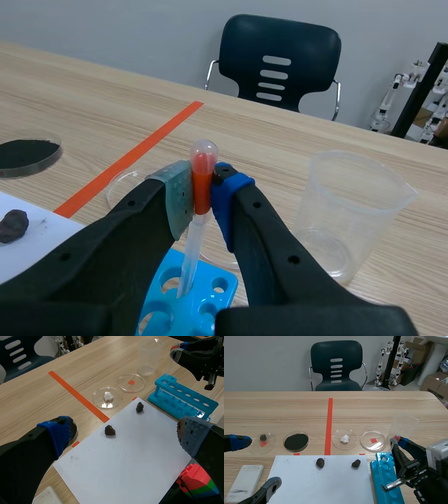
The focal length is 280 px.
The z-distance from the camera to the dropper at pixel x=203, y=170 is 11.3 centimetres.
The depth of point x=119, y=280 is 7.4 centimetres.
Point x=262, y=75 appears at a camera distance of 112.4 centimetres.
